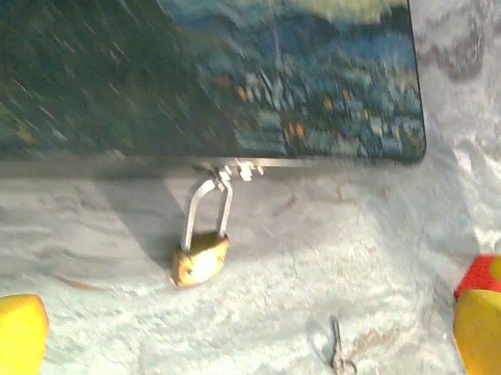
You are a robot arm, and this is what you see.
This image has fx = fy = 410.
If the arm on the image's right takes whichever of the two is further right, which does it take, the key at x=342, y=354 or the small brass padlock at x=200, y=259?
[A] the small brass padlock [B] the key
B
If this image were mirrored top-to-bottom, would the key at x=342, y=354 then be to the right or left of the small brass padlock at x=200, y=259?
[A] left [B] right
B
